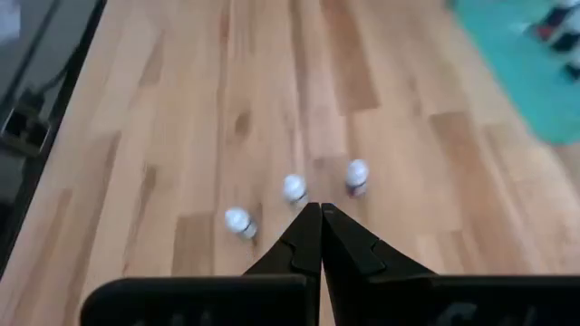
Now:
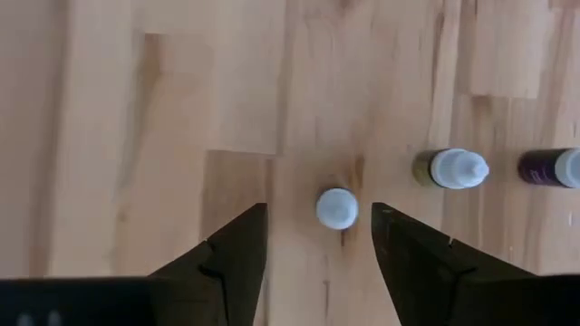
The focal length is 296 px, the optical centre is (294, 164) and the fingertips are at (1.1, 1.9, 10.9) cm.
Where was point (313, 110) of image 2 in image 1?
[233, 182]
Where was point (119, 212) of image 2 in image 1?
[125, 263]
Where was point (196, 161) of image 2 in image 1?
[171, 224]
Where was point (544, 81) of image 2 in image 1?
[347, 146]
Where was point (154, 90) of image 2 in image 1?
[151, 193]
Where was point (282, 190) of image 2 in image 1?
[218, 228]
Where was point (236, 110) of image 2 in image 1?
[193, 192]
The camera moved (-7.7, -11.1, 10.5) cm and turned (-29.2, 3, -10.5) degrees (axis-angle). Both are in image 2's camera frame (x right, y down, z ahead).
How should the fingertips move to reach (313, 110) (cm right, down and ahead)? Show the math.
In image 1: (233, 182)
Lens distortion: small
Without the rotation = (233, 182) rotated by (29.2, -3, 10.5) degrees = (221, 6)
Disparity in y = 6 − 110 = -104 px
Pixels from centre = 6 − 164 = -158 px
Depth = (focal length × move down − pixels from centre × move ahead) ÷ disparity = (296 × (-11.1) − (-158) × 10.5) ÷ (-104) = (-3285.6 − (-1659)) ÷ (-104) = -1626.6 ÷ (-104) = 15.6 cm
Right of the camera = (x − centre x) × depth ÷ focal length = (313 − 294) × 15.6 ÷ 296 = 1.0 cm
Down from the camera = (y − centre y) × depth ÷ focal length = (110 − 164) × 15.6 ÷ 296 = -2.8 cm
Offset = (right, down, depth) − fingertips = (1.0, -2.8, 15.6) − (1.1, 1.9, 10.9) = (-0.1, -4.7, 4.7) cm
Between the fingers? no
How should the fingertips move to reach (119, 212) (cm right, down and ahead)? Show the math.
In image 1: (125, 263)
Lens distortion: small
Without the rotation = (125, 263) rotated by (29.2, -3, 10.5) degrees = (104, 75)
Disparity in y = 75 − 212 = -137 px
Pixels from centre = 75 − 164 = -89 px
Depth = (focal length × move down − pixels from centre × move ahead) ÷ disparity = (296 × (-11.1) − (-89) × 10.5) ÷ (-137) = (-3285.6 − (-934.5)) ÷ (-137) = -2351.1 ÷ (-137) = 17.2 cm
Right of the camera = (x − centre x) × depth ÷ focal length = (119 − 294) × 17.2 ÷ 296 = -10.2 cm
Down from the camera = (y − centre y) × depth ÷ focal length = (212 − 164) × 17.2 ÷ 296 = 2.8 cm
Offset = (right, down, depth) − fingertips = (-10.2, 2.8, 17.2) − (1.1, 1.9, 10.9) = (-11.3, 0.9, 6.3) cm
Between the fingers? no
